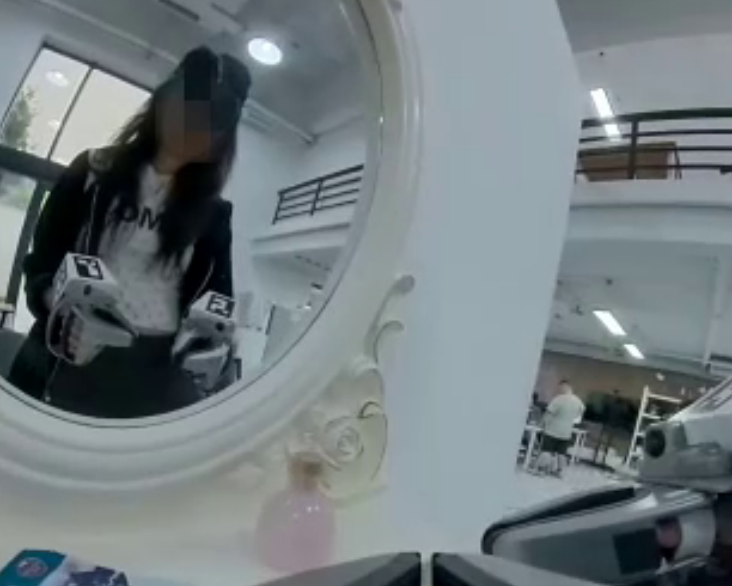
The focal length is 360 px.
Operator: How far into the scene is the spot at pixel x=551, y=364, counting from the camera?
A. 5170 mm
B. 1682 mm
C. 2949 mm
Robot: A
Operator: How far into the scene is the spot at pixel x=281, y=419, counting from the camera?
A. 176 mm
B. 361 mm
Robot: B
Operator: How far into the scene is the spot at pixel x=183, y=393, counting from the camera?
A. 535 mm
B. 874 mm
C. 327 mm
Robot: C
